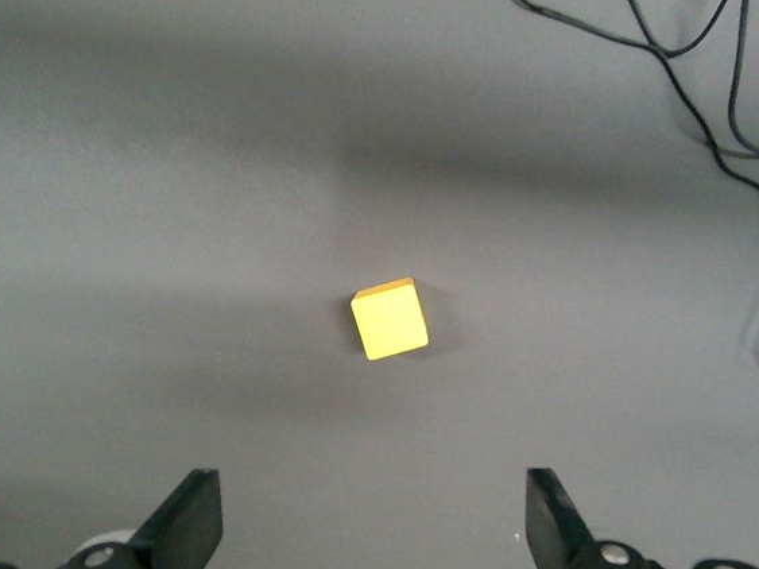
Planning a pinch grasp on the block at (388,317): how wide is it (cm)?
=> ~5 cm
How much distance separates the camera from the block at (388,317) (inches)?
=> ~16 in
